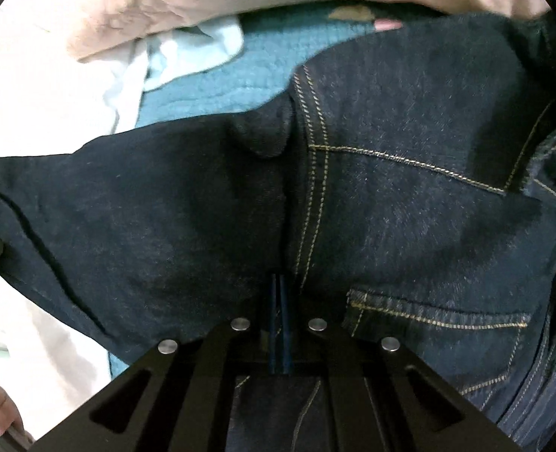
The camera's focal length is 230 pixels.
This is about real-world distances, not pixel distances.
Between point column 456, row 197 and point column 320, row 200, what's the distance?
7 centimeters

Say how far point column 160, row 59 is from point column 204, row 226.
17 centimeters

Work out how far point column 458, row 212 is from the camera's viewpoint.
9 centimeters

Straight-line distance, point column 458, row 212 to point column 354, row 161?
6 centimeters

